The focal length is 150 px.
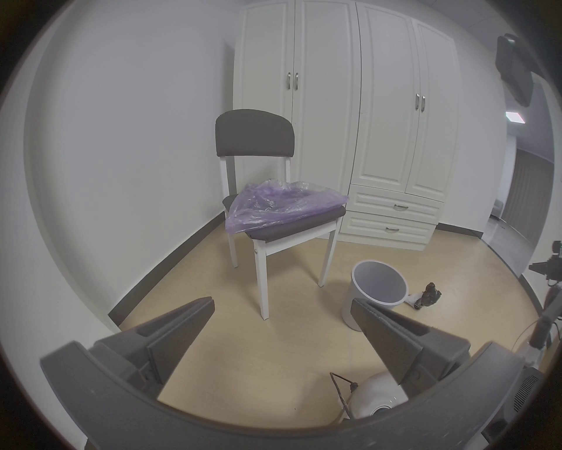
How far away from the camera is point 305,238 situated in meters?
0.490

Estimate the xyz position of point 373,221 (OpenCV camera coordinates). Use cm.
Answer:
(66.2, -3.2, 97.7)

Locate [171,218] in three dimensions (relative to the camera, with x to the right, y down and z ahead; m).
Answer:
(-0.640, -0.042, 0.769)

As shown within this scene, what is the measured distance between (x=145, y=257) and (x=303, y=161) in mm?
1057

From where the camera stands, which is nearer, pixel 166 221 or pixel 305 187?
pixel 305 187

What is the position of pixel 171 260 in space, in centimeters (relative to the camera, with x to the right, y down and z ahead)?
(-65.8, 21.1, 77.8)

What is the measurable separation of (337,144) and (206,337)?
1.176m

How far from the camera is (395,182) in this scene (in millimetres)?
821

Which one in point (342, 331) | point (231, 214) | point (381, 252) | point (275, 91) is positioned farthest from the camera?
point (381, 252)

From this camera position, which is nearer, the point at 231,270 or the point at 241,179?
the point at 231,270

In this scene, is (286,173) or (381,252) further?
(381,252)

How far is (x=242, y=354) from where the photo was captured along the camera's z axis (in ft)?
1.447

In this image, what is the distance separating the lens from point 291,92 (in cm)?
71.7

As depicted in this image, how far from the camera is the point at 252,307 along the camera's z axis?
2.061 feet

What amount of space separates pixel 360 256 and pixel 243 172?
1.006m

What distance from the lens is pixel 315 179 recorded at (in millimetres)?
947

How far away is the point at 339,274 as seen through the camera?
2.697ft

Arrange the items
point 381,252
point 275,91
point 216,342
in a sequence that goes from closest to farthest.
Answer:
point 216,342
point 275,91
point 381,252

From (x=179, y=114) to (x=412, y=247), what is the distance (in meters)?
1.888

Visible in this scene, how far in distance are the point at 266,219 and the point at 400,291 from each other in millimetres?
566

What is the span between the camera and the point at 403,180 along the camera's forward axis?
0.802m

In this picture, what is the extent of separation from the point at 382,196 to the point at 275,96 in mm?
931

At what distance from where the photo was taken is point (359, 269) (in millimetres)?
574
